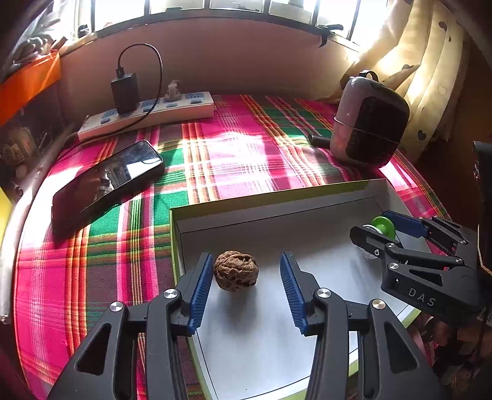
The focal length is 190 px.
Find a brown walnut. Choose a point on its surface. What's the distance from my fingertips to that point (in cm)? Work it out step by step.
Where the fingertips would meet: at (245, 258), depth ≈ 13.1 cm
Brown walnut: at (236, 271), depth ≈ 11.5 cm
Forward = object depth − fingertip depth = 11.5 − 13.1 = -1.6 cm
Right of the fingertips ≈ -0.6 cm
Down from the fingertips ≈ 0.4 cm
Distance = √(forward² + right² + down²) = √((-1.6)² + (-0.6)² + 0.4²) = 1.8 cm
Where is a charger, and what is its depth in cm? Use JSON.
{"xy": [125, 93], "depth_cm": 22.3}
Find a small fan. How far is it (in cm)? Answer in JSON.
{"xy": [369, 122], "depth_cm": 18.9}
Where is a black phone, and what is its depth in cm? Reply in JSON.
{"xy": [104, 182], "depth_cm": 17.0}
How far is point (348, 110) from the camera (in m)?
0.19
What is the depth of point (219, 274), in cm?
11.8
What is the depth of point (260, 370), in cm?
9.6
